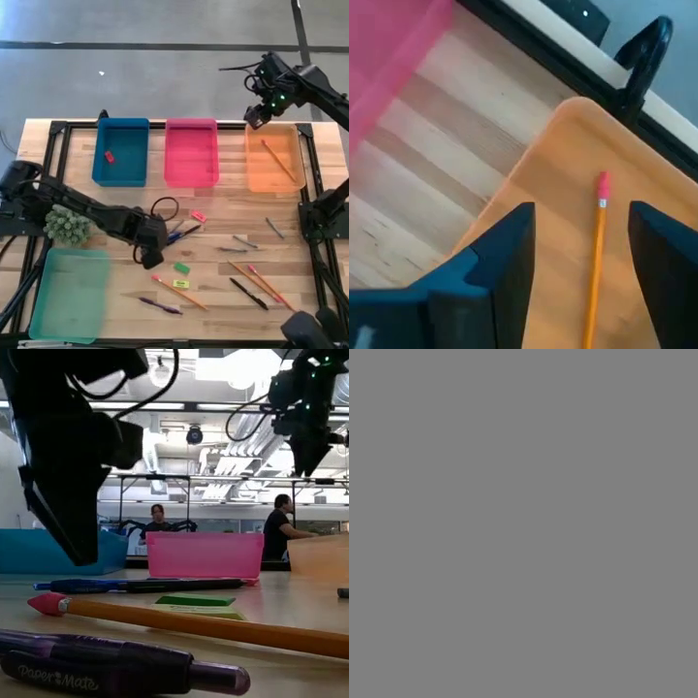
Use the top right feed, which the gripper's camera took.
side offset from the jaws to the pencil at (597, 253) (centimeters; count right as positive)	3
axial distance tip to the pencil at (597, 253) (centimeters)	17
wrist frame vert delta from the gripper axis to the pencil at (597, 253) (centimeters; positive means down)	14
